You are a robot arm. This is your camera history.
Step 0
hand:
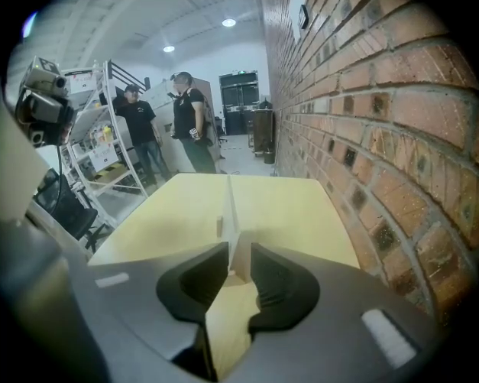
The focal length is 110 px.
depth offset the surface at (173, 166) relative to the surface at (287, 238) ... 1.95 m
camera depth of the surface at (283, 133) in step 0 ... 1.22 m
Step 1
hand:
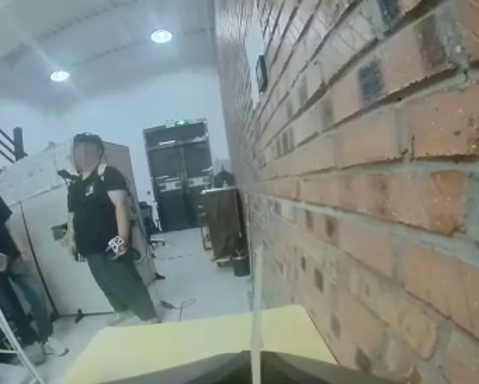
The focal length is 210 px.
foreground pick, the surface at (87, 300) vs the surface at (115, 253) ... The surface at (115, 253)
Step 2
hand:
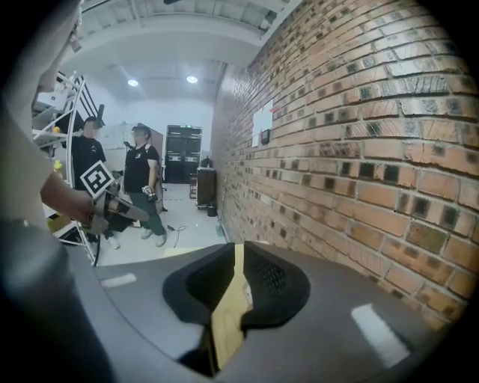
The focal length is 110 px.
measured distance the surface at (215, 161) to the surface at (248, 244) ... 3.26 m
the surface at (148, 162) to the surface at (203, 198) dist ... 1.62 m
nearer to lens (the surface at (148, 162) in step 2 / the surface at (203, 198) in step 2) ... The surface at (148, 162) in step 2
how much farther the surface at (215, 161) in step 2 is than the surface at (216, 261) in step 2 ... 3.09 m
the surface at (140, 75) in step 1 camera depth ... 5.12 m
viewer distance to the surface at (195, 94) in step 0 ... 1.11 m
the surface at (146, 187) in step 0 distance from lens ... 2.01 m
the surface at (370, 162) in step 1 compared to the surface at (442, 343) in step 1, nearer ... The surface at (442, 343) in step 1
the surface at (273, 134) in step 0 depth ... 2.25 m
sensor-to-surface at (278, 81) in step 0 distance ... 1.23 m
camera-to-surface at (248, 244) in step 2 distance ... 0.10 m
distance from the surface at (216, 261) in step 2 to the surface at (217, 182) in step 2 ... 2.61 m
